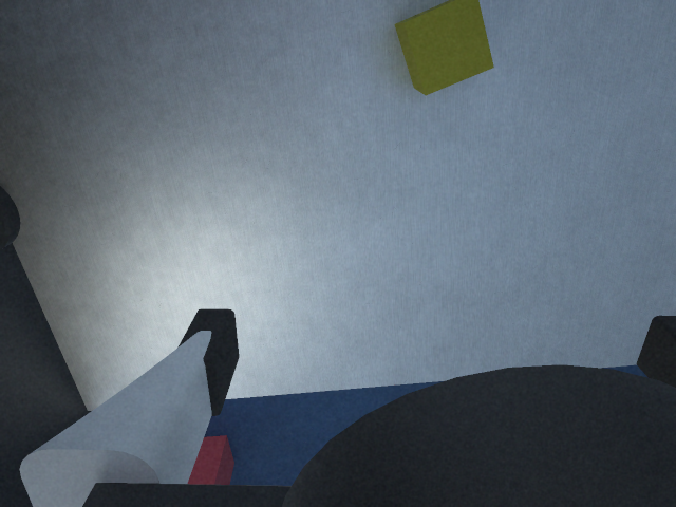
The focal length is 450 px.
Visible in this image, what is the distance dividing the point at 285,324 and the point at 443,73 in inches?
12.80

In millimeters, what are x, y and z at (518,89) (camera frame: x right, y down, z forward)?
(171, -156, 429)

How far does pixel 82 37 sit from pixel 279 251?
268 millimetres

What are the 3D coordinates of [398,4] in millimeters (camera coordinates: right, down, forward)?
(53, -218, 396)

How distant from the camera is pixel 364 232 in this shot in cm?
49.0

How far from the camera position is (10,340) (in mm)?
472

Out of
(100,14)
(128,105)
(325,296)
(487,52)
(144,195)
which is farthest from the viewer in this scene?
(325,296)

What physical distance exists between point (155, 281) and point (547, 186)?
439 mm

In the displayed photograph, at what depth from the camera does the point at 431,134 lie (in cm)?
44.6

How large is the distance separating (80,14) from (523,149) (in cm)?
42.8

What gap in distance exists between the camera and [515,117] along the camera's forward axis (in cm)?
44.0

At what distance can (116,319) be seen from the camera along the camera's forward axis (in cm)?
53.3

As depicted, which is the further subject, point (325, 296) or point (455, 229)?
point (325, 296)

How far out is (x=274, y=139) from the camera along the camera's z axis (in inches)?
17.53

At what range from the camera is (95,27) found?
0.400m

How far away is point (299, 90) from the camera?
1.396 feet

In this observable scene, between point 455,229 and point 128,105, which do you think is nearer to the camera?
point 128,105
